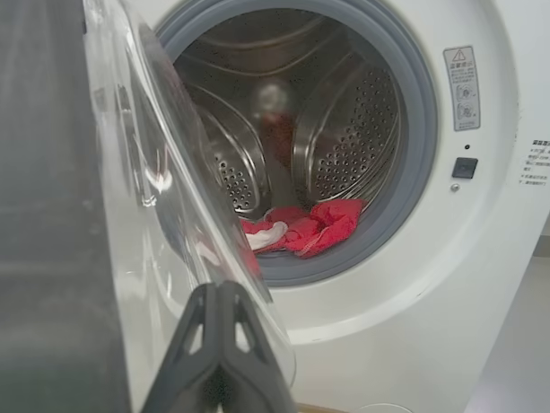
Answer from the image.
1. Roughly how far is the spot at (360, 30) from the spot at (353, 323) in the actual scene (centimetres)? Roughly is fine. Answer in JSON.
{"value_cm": 34}
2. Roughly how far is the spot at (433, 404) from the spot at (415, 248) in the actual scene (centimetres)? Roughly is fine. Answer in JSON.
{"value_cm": 23}
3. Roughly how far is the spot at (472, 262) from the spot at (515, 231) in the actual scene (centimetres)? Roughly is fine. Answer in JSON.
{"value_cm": 5}
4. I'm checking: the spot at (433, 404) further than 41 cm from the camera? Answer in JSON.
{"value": true}
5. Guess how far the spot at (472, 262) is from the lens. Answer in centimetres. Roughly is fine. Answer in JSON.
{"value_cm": 51}
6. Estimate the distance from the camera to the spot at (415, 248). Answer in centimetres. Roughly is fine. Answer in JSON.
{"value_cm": 53}
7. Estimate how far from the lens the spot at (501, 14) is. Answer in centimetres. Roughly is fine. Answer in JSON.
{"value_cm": 41}
